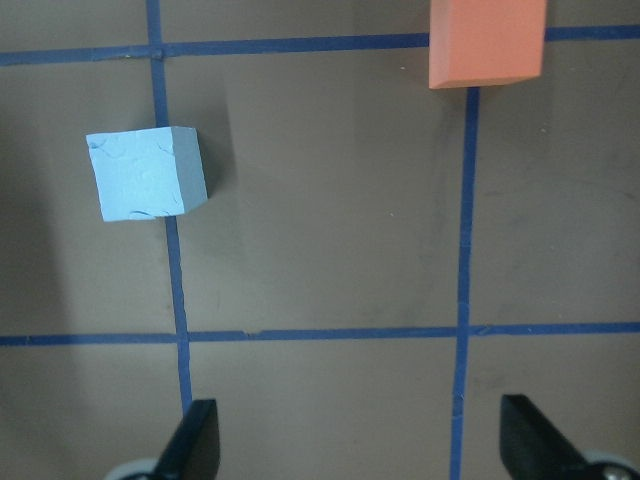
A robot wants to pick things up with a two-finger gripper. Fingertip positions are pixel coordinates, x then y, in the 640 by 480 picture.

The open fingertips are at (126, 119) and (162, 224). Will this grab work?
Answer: Yes

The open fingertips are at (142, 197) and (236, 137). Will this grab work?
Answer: No

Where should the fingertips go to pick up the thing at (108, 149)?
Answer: [[149, 223], [154, 118]]

